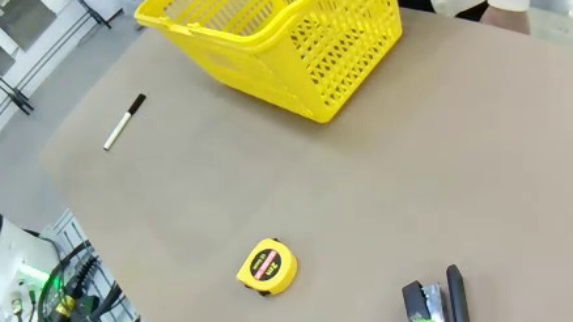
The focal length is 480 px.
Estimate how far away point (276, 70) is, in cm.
52.9
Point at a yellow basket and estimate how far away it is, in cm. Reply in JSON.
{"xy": [284, 66], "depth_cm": 52.0}
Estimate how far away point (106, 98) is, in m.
1.022
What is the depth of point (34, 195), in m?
2.996
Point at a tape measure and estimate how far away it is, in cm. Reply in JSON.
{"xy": [268, 270], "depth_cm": 51.7}
